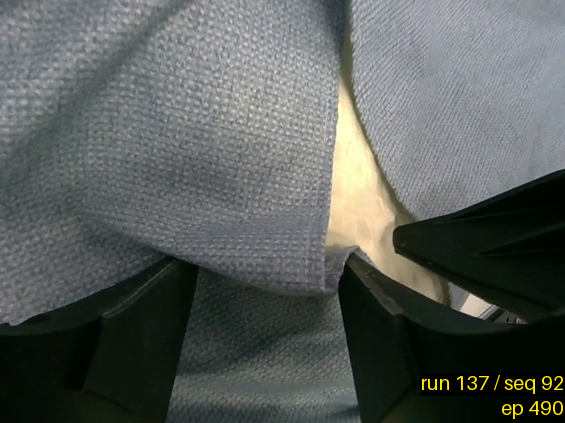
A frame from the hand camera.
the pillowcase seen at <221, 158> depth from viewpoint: 12.9cm.
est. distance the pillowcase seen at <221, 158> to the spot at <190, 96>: 2.4cm.
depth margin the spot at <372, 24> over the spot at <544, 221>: 2.3cm.
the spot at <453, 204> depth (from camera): 20.0cm.
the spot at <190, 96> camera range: 12.2cm.
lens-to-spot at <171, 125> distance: 12.2cm.
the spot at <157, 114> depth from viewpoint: 12.1cm.
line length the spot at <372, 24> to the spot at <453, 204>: 10.8cm.
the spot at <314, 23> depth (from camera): 14.4cm.
